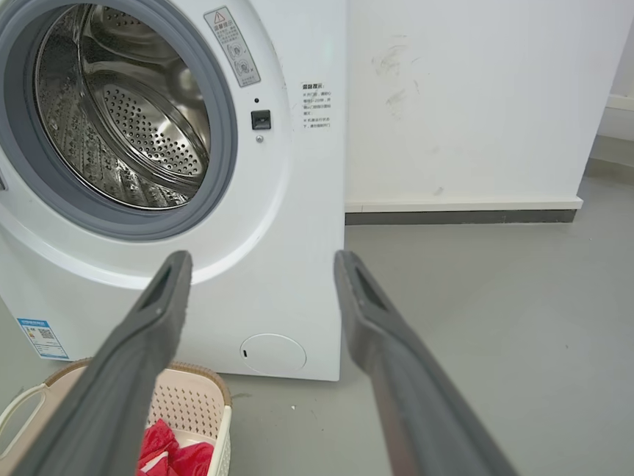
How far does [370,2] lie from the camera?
0.874 m

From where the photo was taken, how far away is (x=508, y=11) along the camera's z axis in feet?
2.932

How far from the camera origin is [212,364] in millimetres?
649

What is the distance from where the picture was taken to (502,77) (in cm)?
96.9

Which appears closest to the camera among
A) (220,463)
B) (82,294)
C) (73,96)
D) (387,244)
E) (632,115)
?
(220,463)

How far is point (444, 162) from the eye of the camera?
1.079 meters

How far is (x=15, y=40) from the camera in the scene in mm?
379

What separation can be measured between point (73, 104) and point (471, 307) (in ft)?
3.298

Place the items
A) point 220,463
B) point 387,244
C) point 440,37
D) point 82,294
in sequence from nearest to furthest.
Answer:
point 220,463
point 82,294
point 440,37
point 387,244

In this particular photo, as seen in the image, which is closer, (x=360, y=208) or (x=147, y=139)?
(x=147, y=139)

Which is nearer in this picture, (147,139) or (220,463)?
(220,463)

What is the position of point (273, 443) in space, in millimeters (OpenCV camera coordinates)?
(-73, 344, 595)

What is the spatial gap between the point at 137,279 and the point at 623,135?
5.768 ft

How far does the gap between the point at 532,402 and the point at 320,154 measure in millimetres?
578

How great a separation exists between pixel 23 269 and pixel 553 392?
94.3cm

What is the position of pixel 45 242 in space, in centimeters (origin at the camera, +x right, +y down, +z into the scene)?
(-44.3, 0.7, 52.8)

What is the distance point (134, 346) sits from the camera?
7.3 centimetres

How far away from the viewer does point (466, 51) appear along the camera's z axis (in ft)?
3.068

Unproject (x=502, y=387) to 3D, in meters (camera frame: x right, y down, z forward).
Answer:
(0.326, 0.267, 0.698)

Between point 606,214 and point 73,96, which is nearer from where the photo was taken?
point 73,96

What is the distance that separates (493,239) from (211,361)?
0.849 m

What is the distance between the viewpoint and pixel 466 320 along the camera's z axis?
84.0cm

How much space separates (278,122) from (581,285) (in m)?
0.860
